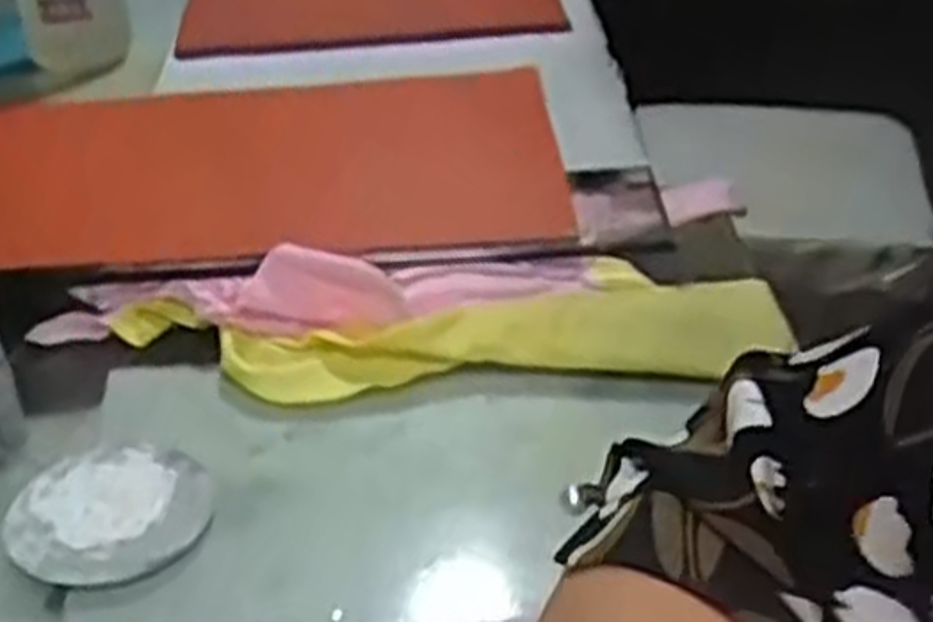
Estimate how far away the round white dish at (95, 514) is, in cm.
53.3
